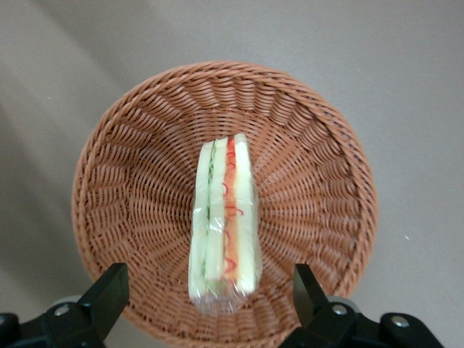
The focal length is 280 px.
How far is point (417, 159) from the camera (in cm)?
30.5
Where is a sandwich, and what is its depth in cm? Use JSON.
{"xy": [222, 225], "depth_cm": 22.3}
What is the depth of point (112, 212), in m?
0.305
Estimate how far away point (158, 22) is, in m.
0.295
